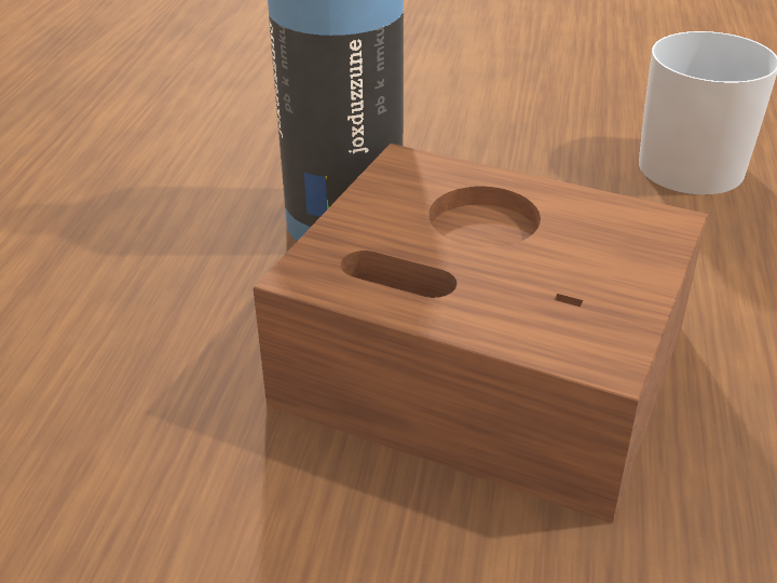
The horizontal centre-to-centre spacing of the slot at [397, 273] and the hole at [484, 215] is 5.9cm.
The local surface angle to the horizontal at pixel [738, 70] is 88°.
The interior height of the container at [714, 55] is 6.8cm.
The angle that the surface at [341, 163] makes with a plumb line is 0°.
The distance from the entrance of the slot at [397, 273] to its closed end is 1.6cm.
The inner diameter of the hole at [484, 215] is 5.1cm.
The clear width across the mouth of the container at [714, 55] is 6.9cm.
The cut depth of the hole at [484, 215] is 1.0cm.
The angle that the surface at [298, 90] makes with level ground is 90°.
